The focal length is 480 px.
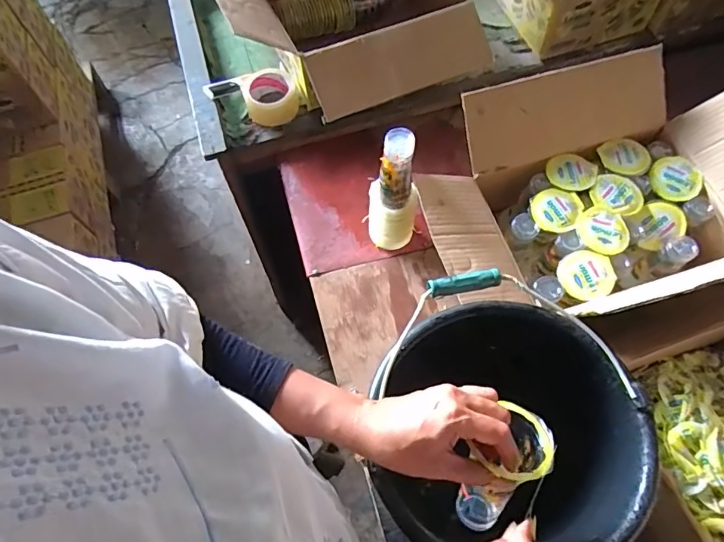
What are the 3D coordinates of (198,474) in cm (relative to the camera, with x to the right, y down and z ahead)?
(-7.8, 9.8, 22.9)

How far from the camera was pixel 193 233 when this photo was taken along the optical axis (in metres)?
1.60

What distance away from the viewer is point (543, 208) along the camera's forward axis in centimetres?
69.3

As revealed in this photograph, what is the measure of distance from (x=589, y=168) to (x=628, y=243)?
0.425 feet

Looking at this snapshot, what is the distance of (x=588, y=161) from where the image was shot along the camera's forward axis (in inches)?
28.72

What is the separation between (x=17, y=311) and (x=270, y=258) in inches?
37.11

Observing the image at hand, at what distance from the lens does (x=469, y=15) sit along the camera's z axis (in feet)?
2.73

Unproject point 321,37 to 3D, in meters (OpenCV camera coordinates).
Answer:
(-0.083, -0.479, 0.979)

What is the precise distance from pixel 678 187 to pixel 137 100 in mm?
1852

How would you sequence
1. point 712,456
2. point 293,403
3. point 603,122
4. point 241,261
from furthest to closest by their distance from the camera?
1. point 241,261
2. point 603,122
3. point 712,456
4. point 293,403

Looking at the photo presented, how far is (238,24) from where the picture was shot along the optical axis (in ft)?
2.49

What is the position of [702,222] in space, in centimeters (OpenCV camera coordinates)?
(49.9, -7.1, 70.0)

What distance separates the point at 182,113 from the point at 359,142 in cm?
117.4

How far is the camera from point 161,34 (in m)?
1.89

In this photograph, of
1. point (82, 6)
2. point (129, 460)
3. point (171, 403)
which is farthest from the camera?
point (82, 6)

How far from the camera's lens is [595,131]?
74.8 cm

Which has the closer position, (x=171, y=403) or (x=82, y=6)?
(x=171, y=403)

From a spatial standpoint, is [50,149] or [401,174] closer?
[401,174]

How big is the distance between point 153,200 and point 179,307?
146.9cm

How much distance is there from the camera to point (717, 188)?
0.70 meters

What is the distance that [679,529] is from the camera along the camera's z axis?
1.848 ft

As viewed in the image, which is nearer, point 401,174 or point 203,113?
point 401,174

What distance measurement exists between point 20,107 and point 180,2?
2.179 feet
